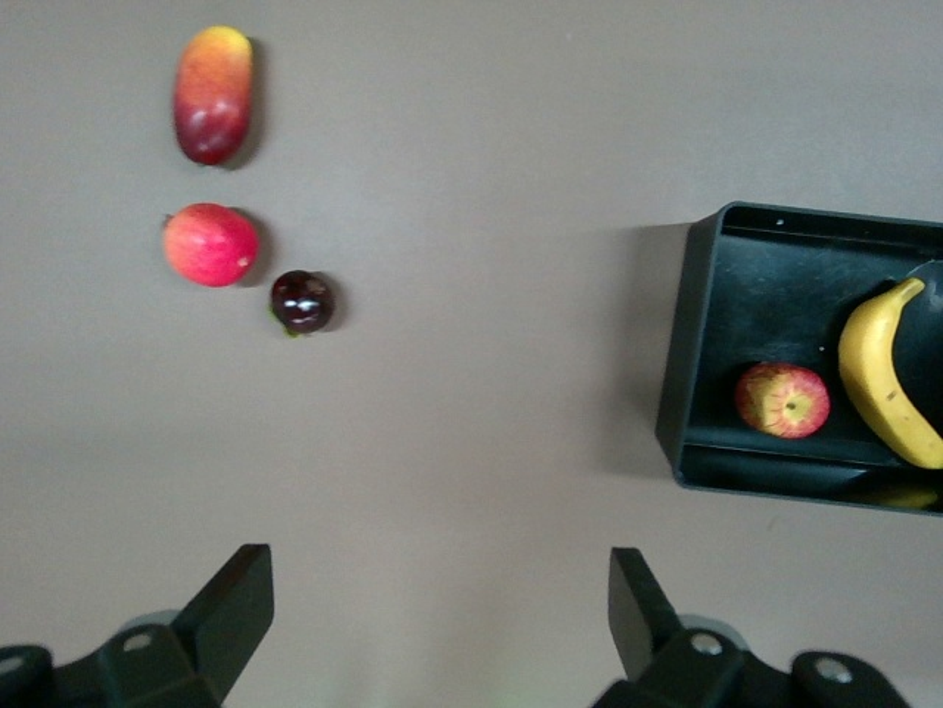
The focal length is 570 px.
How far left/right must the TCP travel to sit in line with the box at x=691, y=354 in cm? 19 to the right
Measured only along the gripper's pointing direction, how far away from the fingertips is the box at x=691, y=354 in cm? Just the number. 32
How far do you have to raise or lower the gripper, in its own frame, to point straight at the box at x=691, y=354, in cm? 4 up
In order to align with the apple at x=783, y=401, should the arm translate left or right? right
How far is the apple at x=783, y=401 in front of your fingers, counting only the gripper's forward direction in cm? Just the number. 35
